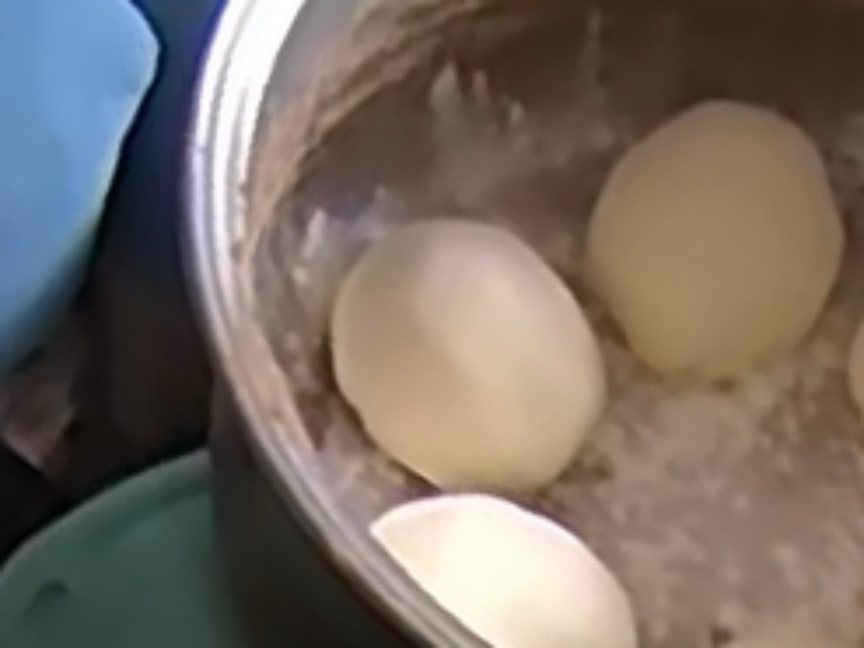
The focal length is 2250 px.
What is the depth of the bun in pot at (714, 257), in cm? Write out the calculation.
Opposite edges: (714, 101), (714, 379)
Real span ≈ 7.0 cm
Span in pixels = 379 − 101 = 278 px
Distance from the camera = focal length × real span ÷ span in pixels = 2250 × 7.0 ÷ 278 = 56.7 cm
